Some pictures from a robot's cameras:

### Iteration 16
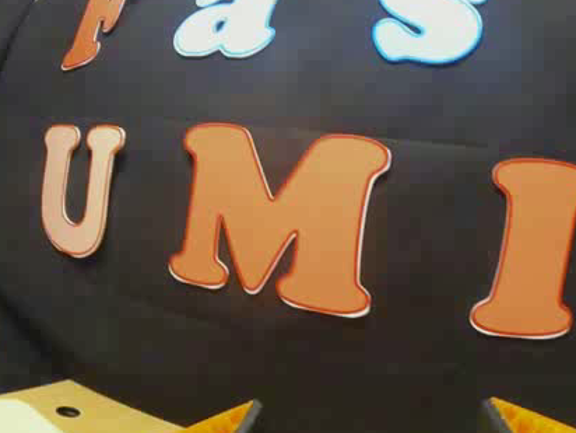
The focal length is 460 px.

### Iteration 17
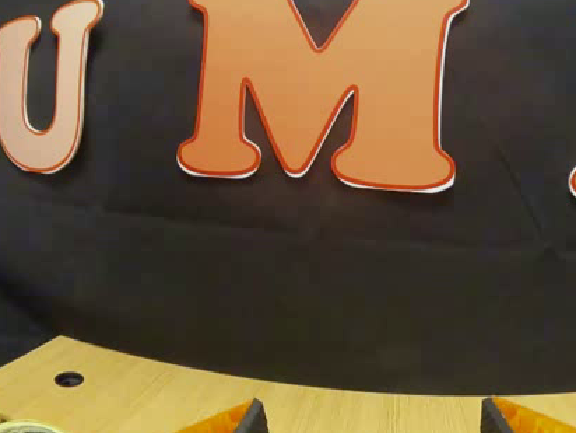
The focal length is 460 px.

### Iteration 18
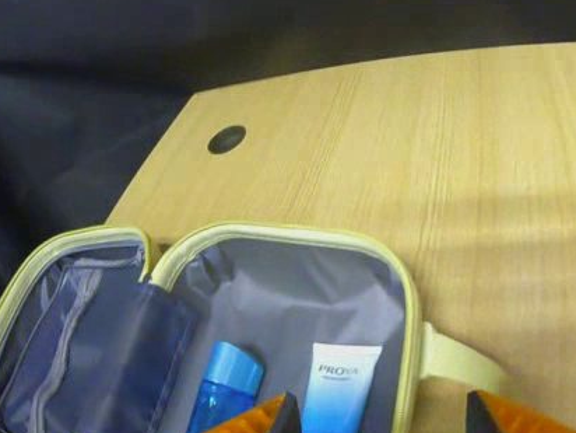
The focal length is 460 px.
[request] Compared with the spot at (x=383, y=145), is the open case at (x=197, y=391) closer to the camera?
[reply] yes
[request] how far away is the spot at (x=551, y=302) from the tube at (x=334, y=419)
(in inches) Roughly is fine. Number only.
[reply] 7
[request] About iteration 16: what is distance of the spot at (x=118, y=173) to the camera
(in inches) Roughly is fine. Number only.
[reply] 33
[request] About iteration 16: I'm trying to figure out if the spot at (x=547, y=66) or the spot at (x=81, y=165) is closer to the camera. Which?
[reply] spot at (x=547, y=66)
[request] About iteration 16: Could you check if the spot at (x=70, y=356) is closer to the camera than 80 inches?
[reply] yes
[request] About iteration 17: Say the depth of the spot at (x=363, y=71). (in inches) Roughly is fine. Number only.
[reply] 19
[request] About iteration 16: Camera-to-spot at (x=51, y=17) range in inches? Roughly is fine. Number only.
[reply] 41
